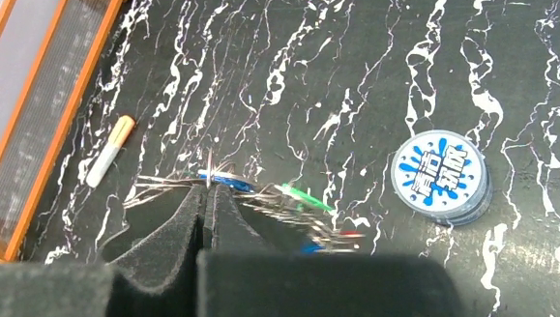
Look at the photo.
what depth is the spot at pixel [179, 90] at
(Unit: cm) The distance from the camera to the spot at pixel [179, 90] is 56.9 cm.
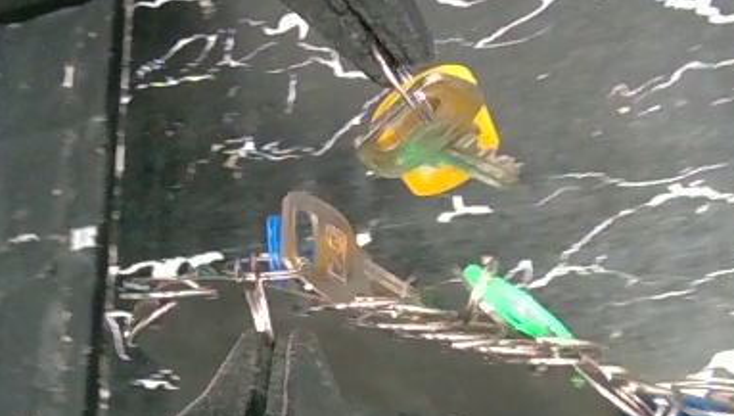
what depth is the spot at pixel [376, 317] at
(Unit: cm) The distance from the camera to the spot at pixel [376, 317] is 16.6 cm.
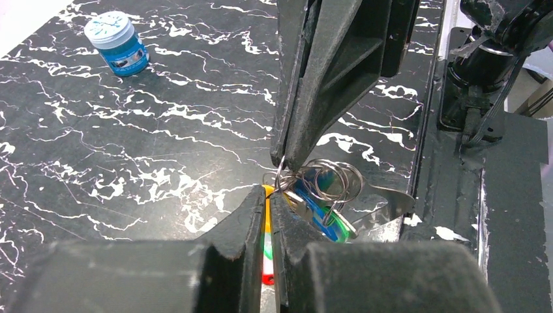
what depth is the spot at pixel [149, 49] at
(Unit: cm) The distance from the camera to the spot at pixel [149, 49] is 47.5 cm.
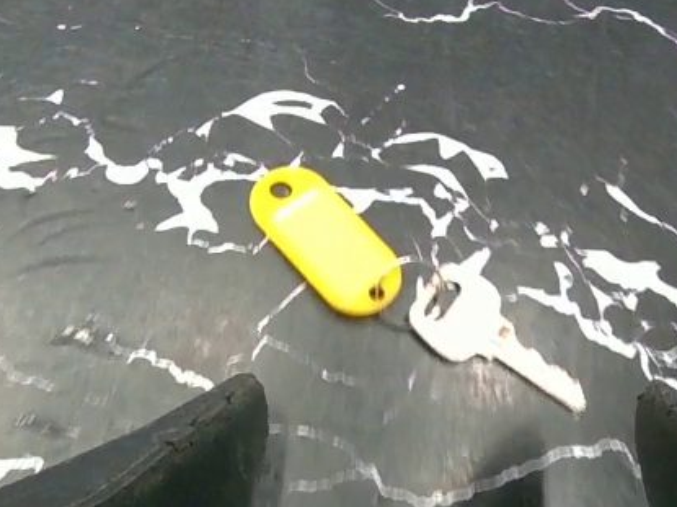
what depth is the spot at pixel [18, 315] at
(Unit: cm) The distance from the camera to the spot at pixel [18, 315] is 18.2 cm.
